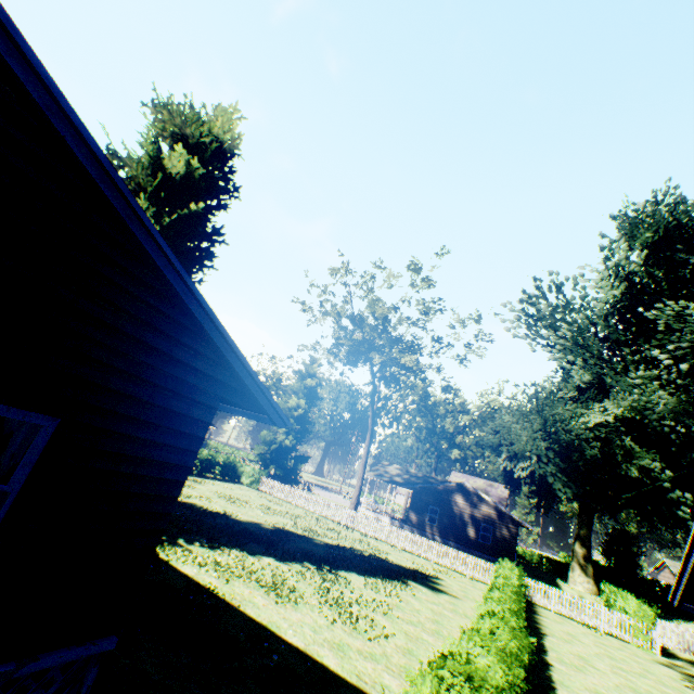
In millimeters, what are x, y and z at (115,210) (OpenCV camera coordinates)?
(-2472, -1453, 3705)

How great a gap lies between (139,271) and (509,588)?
1763 cm

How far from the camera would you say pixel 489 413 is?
1784 inches

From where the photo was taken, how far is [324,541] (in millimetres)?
20438

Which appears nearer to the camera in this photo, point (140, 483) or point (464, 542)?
point (140, 483)

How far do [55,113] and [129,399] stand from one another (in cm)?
312

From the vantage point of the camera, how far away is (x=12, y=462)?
7.20 m

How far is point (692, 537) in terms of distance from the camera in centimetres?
591

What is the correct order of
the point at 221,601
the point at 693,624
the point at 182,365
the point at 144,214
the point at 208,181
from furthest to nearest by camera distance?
the point at 693,624 → the point at 208,181 → the point at 221,601 → the point at 182,365 → the point at 144,214

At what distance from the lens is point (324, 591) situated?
1209 centimetres

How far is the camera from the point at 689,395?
16.9 m

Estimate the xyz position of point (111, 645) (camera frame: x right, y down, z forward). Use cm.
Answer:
(-309, 391, 454)

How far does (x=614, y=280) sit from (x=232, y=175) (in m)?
19.2

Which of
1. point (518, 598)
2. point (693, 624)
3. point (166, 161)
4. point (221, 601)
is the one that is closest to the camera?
point (221, 601)

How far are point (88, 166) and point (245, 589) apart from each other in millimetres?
11362

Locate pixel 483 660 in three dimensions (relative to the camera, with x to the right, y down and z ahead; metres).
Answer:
(2.34, 5.41, 5.98)

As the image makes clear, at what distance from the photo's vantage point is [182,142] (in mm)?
17609

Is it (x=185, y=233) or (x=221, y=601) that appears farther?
(x=185, y=233)

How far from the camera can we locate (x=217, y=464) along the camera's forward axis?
106ft

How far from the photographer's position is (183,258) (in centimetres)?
1797

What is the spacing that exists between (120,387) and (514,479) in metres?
49.0

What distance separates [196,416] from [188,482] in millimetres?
23681

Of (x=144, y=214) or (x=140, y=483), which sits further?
(x=140, y=483)
